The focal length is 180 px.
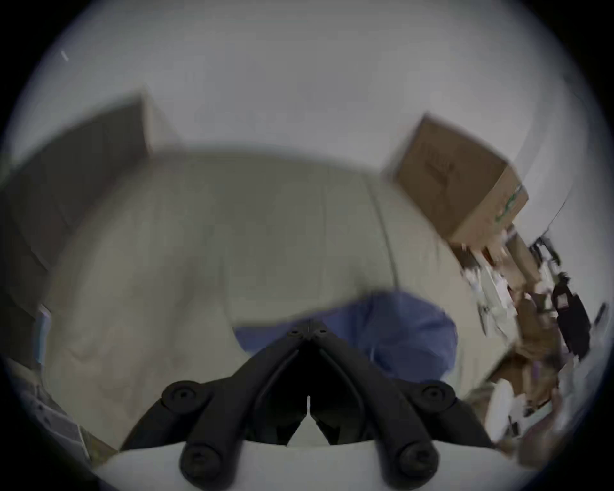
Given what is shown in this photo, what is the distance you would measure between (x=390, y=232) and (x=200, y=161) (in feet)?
2.14

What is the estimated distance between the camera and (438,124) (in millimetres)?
645

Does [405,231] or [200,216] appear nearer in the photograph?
[200,216]

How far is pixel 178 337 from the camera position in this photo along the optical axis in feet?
0.72

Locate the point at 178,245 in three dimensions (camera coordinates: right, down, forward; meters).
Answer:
(-0.262, -0.001, 0.311)

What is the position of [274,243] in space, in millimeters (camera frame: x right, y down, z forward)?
(-68, -6, 378)

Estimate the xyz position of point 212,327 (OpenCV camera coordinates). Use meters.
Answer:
(-0.152, 0.130, 0.250)

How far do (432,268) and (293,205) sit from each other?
0.46 meters

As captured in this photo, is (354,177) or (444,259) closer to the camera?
(444,259)

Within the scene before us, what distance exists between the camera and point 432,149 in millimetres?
718

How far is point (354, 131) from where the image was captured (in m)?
0.84

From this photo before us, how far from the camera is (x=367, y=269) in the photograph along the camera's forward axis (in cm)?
40.3

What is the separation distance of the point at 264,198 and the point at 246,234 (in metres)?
0.13

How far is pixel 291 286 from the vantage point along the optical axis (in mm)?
332

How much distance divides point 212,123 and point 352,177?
707 mm

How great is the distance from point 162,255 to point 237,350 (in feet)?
0.77

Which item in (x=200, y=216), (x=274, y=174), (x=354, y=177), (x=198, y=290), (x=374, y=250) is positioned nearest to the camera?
(x=198, y=290)

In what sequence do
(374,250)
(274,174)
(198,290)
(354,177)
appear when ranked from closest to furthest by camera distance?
(198,290), (374,250), (274,174), (354,177)

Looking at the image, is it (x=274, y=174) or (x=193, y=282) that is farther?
(x=274, y=174)

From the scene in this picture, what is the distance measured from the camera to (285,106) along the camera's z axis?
699 mm

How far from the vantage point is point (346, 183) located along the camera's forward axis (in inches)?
23.90

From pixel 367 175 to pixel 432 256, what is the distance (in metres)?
0.42

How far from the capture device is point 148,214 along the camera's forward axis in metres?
0.33
